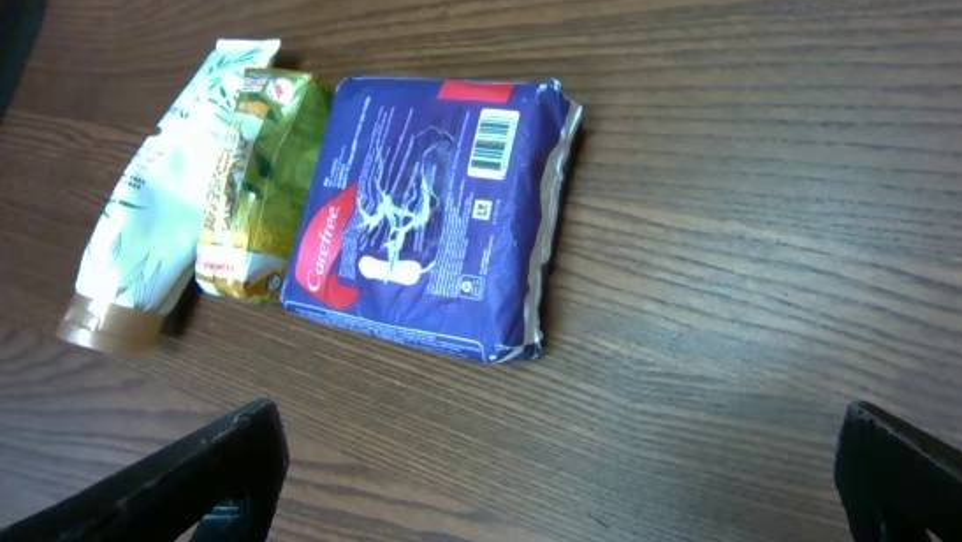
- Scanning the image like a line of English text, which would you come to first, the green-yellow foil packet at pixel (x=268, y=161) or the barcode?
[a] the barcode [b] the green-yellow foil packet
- b
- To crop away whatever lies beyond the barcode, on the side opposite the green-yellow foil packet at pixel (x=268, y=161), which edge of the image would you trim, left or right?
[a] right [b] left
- a
